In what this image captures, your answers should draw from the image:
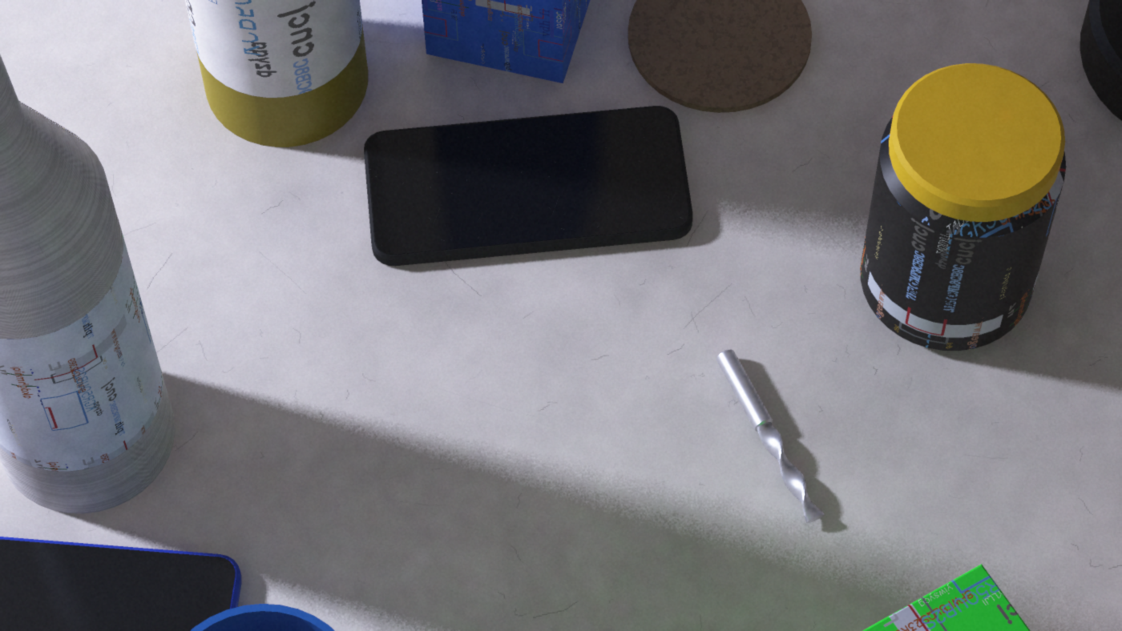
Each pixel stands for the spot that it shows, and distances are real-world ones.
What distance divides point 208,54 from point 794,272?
0.277m

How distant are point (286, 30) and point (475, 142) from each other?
0.113m

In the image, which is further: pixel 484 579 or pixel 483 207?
pixel 483 207

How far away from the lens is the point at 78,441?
3.585 feet

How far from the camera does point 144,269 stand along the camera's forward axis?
120.8 centimetres

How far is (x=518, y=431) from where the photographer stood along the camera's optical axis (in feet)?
3.823

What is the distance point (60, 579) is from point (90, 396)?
0.320ft

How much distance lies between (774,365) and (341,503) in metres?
0.197

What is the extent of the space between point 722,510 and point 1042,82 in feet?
0.880

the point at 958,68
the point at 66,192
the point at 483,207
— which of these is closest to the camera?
the point at 66,192

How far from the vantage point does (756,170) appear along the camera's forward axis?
1.231 metres

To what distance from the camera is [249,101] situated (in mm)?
1211

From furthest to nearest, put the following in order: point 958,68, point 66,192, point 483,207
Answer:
point 483,207 > point 958,68 > point 66,192

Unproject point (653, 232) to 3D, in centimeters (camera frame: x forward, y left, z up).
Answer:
(120.6, -4.1, 3.7)

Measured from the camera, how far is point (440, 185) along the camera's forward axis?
1219 millimetres

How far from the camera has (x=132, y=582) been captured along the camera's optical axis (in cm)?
112.2

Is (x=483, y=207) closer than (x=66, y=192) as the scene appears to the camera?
No

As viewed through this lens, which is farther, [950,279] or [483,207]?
[483,207]

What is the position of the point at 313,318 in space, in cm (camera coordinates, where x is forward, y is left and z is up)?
(119.4, 10.9, -0.1)

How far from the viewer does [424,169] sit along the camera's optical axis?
122.3 cm

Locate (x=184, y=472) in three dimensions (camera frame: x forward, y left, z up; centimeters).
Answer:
(115.7, 16.1, -6.7)

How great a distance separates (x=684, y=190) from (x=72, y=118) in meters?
0.284

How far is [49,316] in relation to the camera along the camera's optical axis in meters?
1.009
